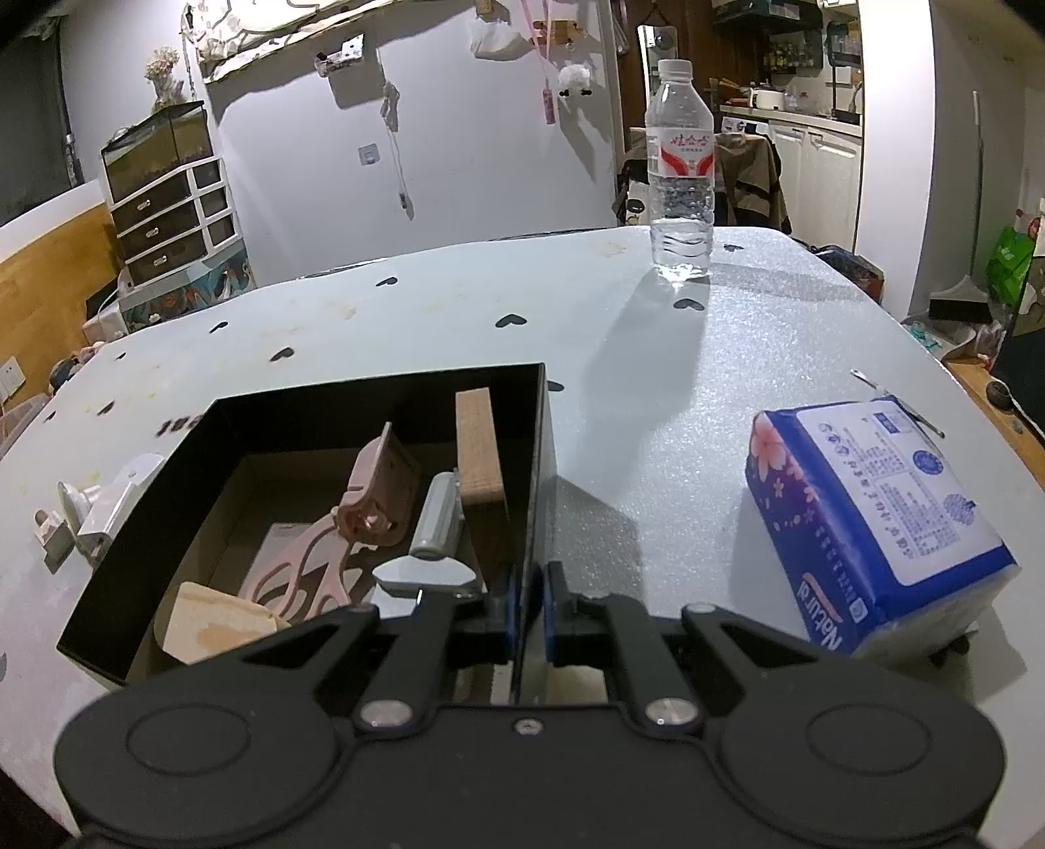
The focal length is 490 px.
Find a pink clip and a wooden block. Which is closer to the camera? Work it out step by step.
Pink clip: at (379, 504), depth: about 21.4 cm
Wooden block: at (479, 450), depth: about 17.6 cm
Depths: 17.6 < 21.4
Closer: wooden block
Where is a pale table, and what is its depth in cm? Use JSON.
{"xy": [654, 392], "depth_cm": 30.5}
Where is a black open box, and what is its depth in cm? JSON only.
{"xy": [130, 561], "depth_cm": 16.5}
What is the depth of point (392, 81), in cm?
95.2
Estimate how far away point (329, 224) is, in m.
1.209
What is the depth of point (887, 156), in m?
1.133
